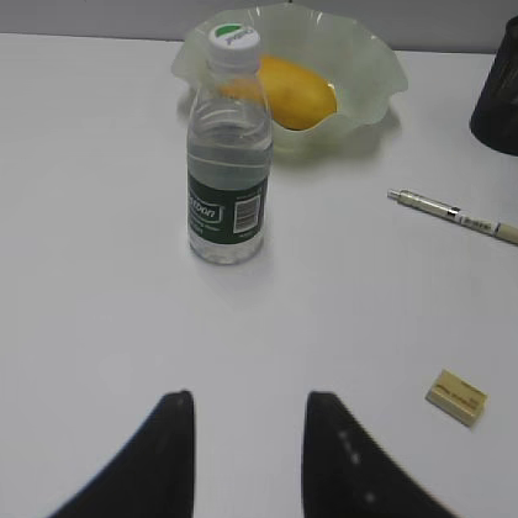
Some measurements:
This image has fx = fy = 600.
Would it be false to say the bottle located at (230, 128) is to the right of the eraser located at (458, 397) from the camera's view? Format: JSON
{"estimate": "yes"}
Should someone behind the camera, looking the same way, grab the eraser with their right or left hand to avoid reaching across their body? Format: JSON
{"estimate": "right"}
If this image were a map with north pointing down, which of the bottle located at (230, 128) or the eraser would lie further north? Format: JSON
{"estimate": "the eraser"}
If a horizontal line sweeps up the photo from its bottom edge, which would it touch first, the bottle located at (230, 128) or the eraser? Format: JSON
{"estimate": "the eraser"}
